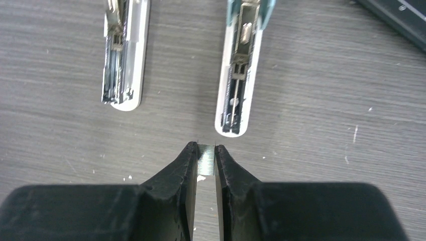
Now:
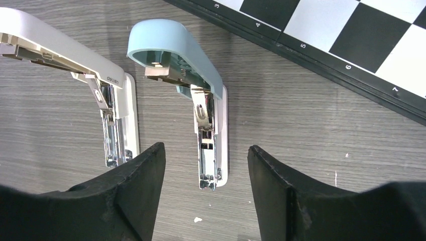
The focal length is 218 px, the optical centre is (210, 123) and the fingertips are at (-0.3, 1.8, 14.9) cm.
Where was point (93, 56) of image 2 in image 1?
out of view
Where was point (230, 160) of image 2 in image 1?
[251, 109]
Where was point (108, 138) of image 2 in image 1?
[108, 68]
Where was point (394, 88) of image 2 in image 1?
out of view
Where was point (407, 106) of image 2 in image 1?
out of view
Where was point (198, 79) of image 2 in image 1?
out of view
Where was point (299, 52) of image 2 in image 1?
out of view
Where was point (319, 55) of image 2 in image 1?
out of view
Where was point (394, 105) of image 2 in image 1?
out of view
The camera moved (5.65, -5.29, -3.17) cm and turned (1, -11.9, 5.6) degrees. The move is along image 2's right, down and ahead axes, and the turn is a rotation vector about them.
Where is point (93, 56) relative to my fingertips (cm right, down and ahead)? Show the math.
Same point in image 1: out of view, so can't triangulate
Depth by eye: about 17.0 cm
Right of the camera = (x - centre x) * depth / focal length = (93 - 210) * 17.0 / 218 = -9.1 cm
Down from the camera = (y - centre y) * depth / focal length = (56 - 123) * 17.0 / 218 = -5.2 cm
From the fingertips = (right, down, depth) - fingertips = (-9.1, -5.2, 17.0) - (-0.3, 1.8, 14.9) = (-8.8, -7.0, 2.1) cm
Would the fingertips close on that exact spot? no
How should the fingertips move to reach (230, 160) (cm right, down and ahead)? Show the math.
Same point in image 1: (251, 109)
Lens distortion: small
Corrected for the turn = (251, 109) rotated by (-1, 11.9, -5.6) degrees = (299, 106)
Disparity in x = 299 - 230 = 69 px
Pixels from centre = 299 - 210 = 89 px
Depth = (focal length * move right - pixels from centre * move ahead) / disparity = (218 * 5.65 - 89 * (-3.17)) / 69 = (1231.7 - (-282.13)) / 69 = 1513.83 / 69 = 21.9 cm
Right of the camera = (x - centre x) * depth / focal length = (230 - 210) * 21.9 / 218 = 2.0 cm
Down from the camera = (y - centre y) * depth / focal length = (160 - 123) * 21.9 / 218 = 3.7 cm
From the fingertips = (right, down, depth) - fingertips = (2.0, 3.7, 21.9) - (-0.3, 1.8, 14.9) = (2.3, 1.9, 7.0) cm
Would the fingertips close on that exact spot? no
